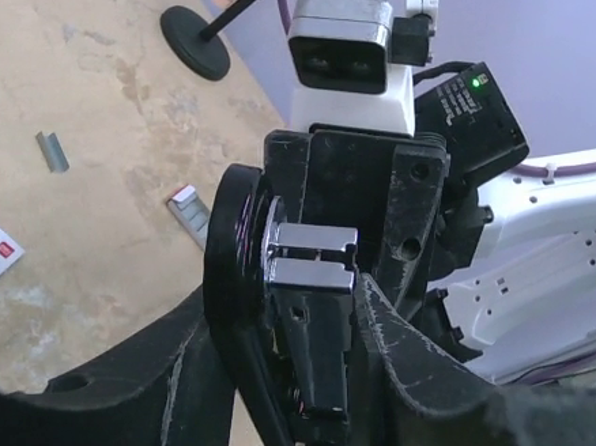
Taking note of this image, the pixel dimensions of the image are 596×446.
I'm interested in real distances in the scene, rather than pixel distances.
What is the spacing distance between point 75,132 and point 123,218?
0.292ft

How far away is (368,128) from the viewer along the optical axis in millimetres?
246

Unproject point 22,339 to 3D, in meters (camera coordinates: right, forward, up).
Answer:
(-0.180, 0.358, -0.076)

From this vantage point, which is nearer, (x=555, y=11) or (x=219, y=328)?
(x=219, y=328)

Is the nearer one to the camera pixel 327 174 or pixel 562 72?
pixel 327 174

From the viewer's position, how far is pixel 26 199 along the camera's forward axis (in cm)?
40.9

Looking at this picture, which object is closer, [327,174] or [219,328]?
[219,328]

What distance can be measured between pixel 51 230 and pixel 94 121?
137 millimetres

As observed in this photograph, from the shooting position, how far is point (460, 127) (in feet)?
0.974

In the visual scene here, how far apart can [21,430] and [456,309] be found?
1.794ft

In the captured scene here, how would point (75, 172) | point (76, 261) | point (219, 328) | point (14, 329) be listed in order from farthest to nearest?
point (75, 172)
point (76, 261)
point (14, 329)
point (219, 328)

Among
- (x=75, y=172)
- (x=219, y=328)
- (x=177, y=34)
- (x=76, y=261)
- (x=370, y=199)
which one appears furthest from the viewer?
(x=177, y=34)

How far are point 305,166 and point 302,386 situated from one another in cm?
11.3

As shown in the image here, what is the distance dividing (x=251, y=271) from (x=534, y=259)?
46.4cm

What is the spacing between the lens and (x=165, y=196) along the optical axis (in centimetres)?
53.5

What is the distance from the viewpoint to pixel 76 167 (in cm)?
46.2

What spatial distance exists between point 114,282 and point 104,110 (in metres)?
0.184

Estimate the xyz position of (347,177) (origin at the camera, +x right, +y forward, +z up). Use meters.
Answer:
(0.023, 0.243, 0.021)

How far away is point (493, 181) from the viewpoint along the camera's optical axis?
0.371 meters

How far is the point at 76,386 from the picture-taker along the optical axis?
0.073 meters

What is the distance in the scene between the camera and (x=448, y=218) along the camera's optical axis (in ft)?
1.161

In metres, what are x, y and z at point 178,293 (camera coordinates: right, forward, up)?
(-0.107, 0.488, -0.062)

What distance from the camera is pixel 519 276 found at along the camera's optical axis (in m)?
0.513
